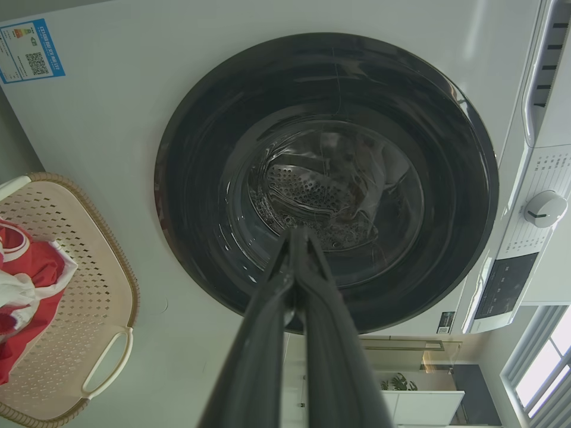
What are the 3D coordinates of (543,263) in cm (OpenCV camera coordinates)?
(49.8, 9.4, 52.6)

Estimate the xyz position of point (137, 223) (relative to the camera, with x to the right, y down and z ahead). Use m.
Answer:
(-0.248, 0.017, 0.494)

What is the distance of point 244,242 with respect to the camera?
1.637 ft

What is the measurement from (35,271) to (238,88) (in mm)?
393

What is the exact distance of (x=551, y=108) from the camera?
351mm

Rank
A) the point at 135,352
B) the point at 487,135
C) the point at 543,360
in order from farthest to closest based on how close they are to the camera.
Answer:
the point at 543,360 > the point at 135,352 > the point at 487,135

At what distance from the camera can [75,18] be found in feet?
1.20

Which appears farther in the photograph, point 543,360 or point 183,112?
point 543,360

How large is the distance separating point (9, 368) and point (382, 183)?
558mm

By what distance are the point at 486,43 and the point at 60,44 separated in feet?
1.71

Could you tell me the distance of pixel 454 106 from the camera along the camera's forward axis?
330 mm

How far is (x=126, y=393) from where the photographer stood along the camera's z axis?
26.42 inches

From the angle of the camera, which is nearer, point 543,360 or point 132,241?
point 132,241

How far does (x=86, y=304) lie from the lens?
0.48 metres

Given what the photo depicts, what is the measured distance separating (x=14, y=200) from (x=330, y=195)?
17.63 inches

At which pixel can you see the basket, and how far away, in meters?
[91,297], 0.485 meters

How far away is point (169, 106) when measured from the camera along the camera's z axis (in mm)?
396

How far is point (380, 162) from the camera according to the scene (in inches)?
16.37
